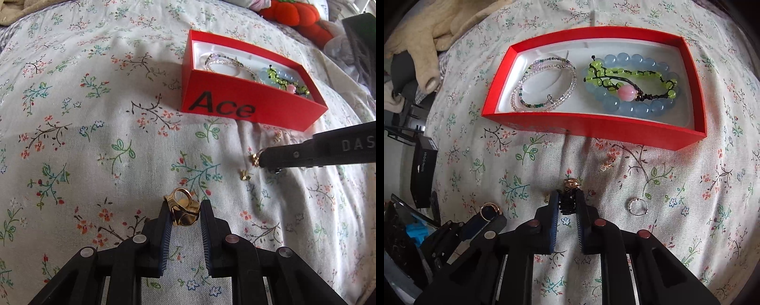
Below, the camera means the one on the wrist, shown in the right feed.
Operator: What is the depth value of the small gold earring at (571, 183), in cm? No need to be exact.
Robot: Roughly 14 centimetres from the viewpoint.
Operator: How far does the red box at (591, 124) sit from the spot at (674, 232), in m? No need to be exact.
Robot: About 0.12 metres.
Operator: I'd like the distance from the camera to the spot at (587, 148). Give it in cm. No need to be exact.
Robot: About 14 centimetres from the camera.
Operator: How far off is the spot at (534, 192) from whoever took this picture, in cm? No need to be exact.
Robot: Maybe 15 centimetres.
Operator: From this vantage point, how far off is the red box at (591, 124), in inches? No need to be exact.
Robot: About 4 inches from the camera.
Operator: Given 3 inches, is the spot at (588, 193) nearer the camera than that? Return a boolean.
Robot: false
